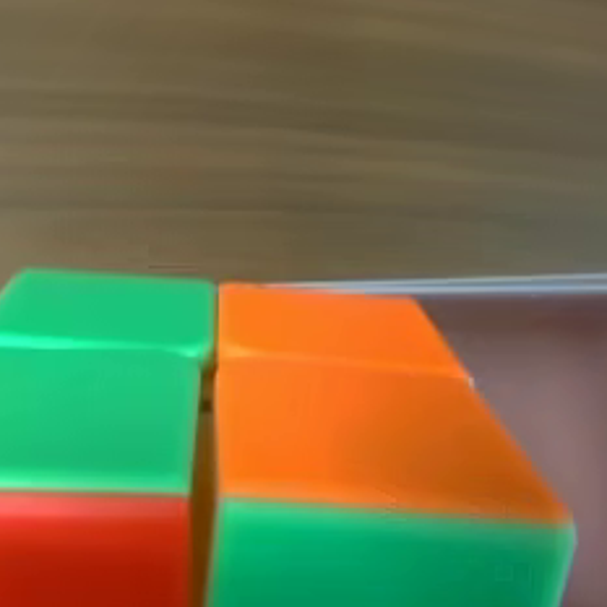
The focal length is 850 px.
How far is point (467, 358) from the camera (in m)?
0.39
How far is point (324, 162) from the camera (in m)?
0.40
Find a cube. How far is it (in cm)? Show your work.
Location: (392, 550)
Endpoints: (214, 535), (570, 559)
Apparent size = √((570 - 214)² + (559 - 535)²) = 357 px
True size ≈ 2.4 cm
Distance = focal length × true size / apparent size = 850 × 2.4 / 357 = 5.7 cm
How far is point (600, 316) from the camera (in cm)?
35.3
